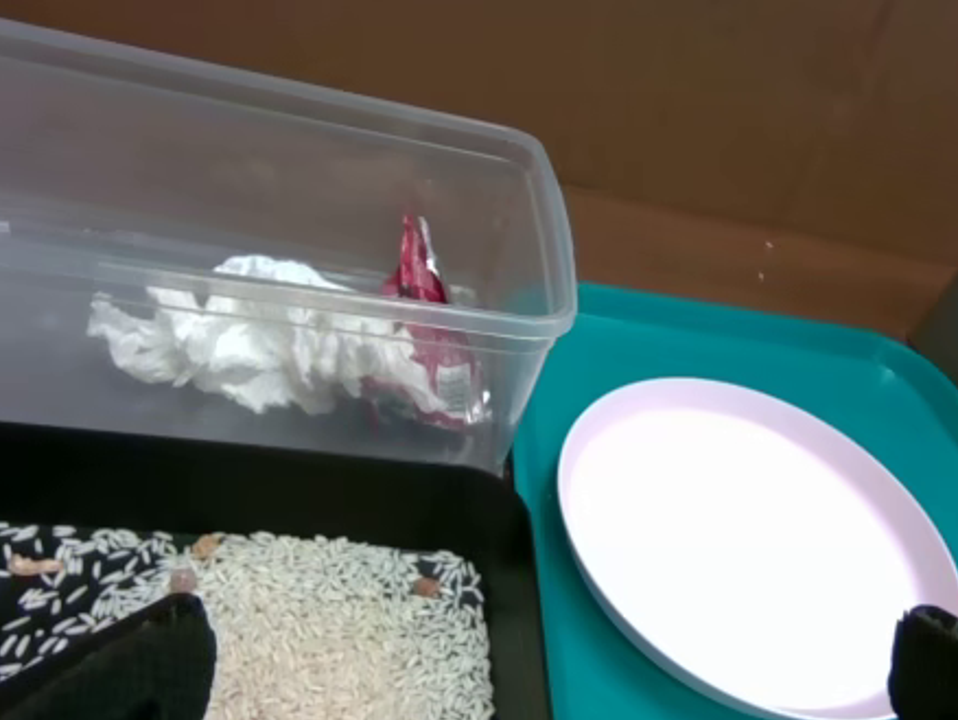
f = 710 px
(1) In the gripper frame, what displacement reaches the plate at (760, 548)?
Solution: right 9.2 cm; down 13.6 cm; forward 18.4 cm
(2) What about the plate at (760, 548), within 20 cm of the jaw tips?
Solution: no
